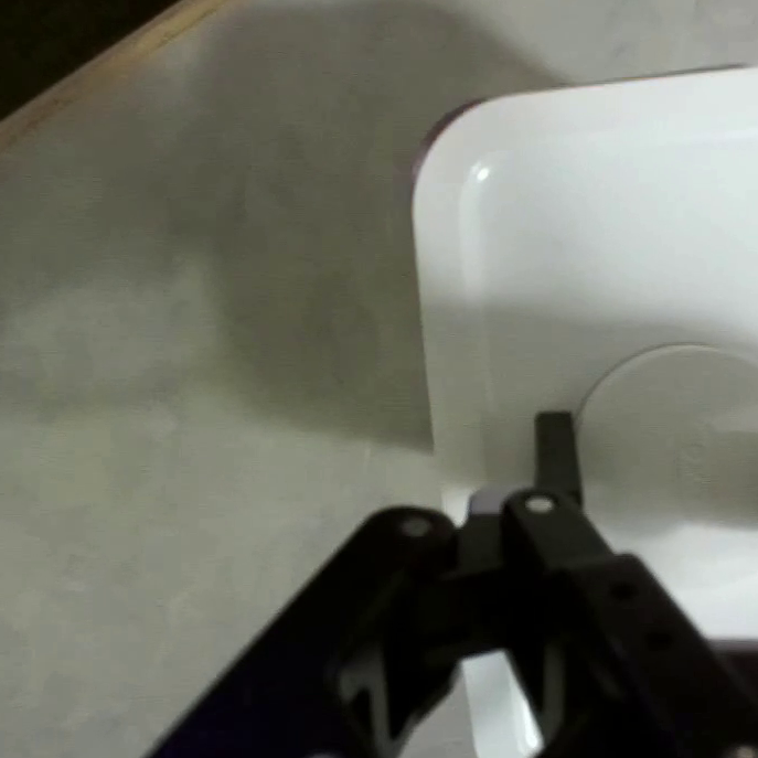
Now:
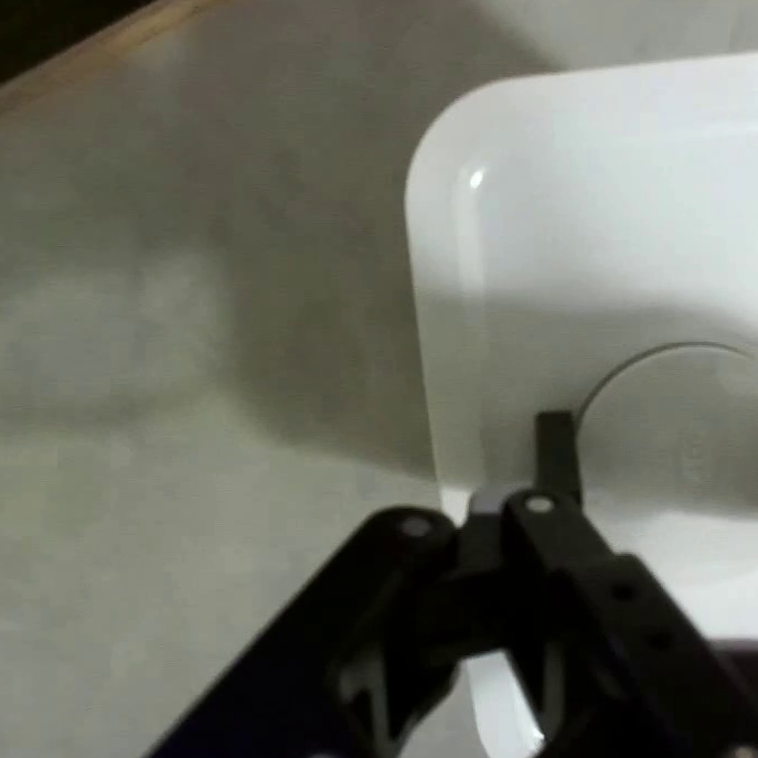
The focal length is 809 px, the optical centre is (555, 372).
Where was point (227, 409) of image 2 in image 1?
[256, 379]
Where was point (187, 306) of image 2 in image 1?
[213, 286]
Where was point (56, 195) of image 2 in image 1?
[92, 192]
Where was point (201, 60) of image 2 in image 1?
[211, 60]
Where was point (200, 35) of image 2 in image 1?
[209, 37]
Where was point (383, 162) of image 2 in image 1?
[381, 142]
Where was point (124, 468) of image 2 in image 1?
[167, 437]
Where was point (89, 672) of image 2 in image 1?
[149, 625]
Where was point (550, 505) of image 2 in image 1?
on the gripper
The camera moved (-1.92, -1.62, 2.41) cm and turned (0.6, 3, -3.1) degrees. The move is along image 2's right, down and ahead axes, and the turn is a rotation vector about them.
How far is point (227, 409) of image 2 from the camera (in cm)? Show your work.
In image 1: (256, 379)
Lens distortion: small
Corrected for the turn = (256, 379) rotated by (-0.6, -3, 3.1) degrees = (207, 370)
Parallax in y = 370 - 409 = -39 px
Pixels from centre = 370 - 372 = -2 px
Depth = (focal length * move down - pixels from centre * move ahead) / parallax = (809 * (-1.62) - (-2) * 2.41) / (-39) = (-1310.58 - (-4.82)) / (-39) = -1305.76 / (-39) = 33.5 cm
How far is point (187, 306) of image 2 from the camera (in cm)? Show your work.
In image 1: (213, 286)
Lens distortion: small
Corrected for the turn = (213, 286) rotated by (-0.6, -3, 3.1) degrees = (167, 273)
Parallax in y = 273 - 306 = -33 px
Pixels from centre = 273 - 372 = -99 px
Depth = (focal length * move down - pixels from centre * move ahead) / parallax = (809 * (-1.62) - (-99) * 2.41) / (-33) = (-1310.58 - (-238.59)) / (-33) = -1071.99 / (-33) = 32.5 cm
